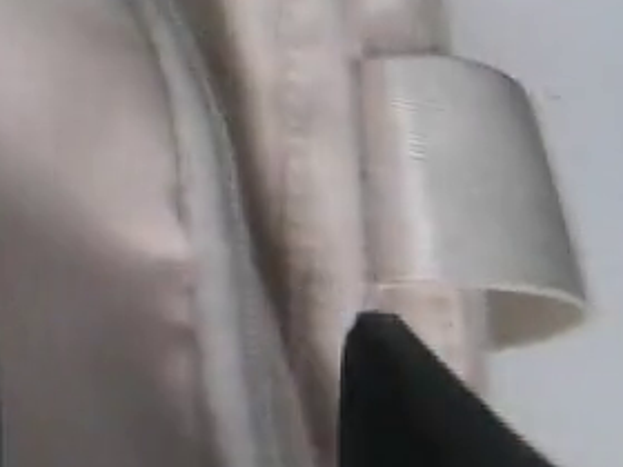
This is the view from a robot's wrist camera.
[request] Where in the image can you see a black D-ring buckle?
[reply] I can't spot any black D-ring buckle.
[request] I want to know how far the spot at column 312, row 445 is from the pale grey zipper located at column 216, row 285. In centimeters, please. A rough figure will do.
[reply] About 3 centimetres.
